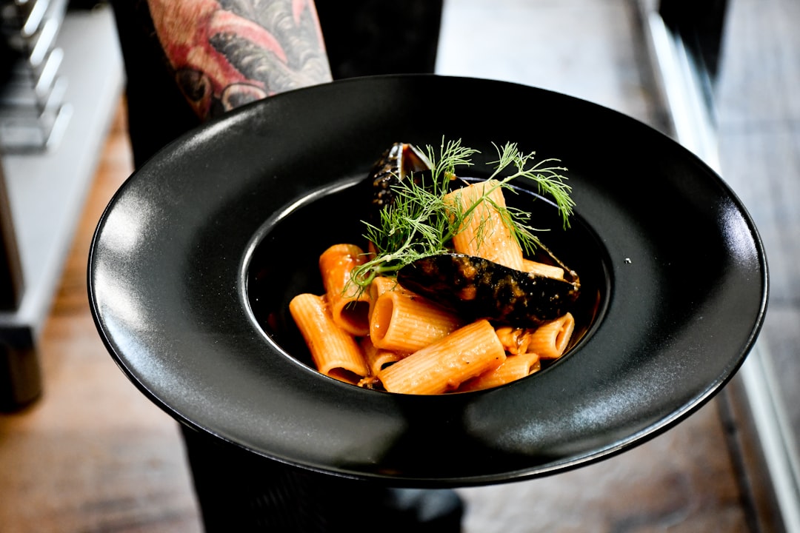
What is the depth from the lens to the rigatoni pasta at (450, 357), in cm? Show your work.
Opposite edges: (388, 391), (497, 335)
True span parallel to the image plane: about 4.4 cm
Apparent span = sqrt((497 - 388)^2 + (391 - 335)^2) = 123 px
Focal length: about 1660 px
Distance = focal length * true span / apparent span = 1660 * 4.4 / 123 = 59.4 cm
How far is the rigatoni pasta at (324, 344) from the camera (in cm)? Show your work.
Opposite edges: (306, 293), (351, 384)
True span parallel to the image plane: about 3.7 cm
Apparent span = sqrt((351 - 306)^2 + (384 - 293)^2) = 102 px
Distance = focal length * true span / apparent span = 1660 * 3.7 / 102 = 60.2 cm
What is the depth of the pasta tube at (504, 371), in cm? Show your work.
Opposite edges: (456, 390), (539, 358)
True span parallel to the image plane: about 3.2 cm
Apparent span = sqrt((539 - 456)^2 + (390 - 358)^2) = 89 px
Distance = focal length * true span / apparent span = 1660 * 3.2 / 89 = 59.7 cm
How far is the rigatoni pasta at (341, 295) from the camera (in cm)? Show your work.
Opposite edges: (346, 243), (352, 335)
True span parallel to the image plane: about 3.5 cm
Apparent span = sqrt((352 - 346)^2 + (335 - 243)^2) = 92 px
Distance = focal length * true span / apparent span = 1660 * 3.5 / 92 = 63.2 cm
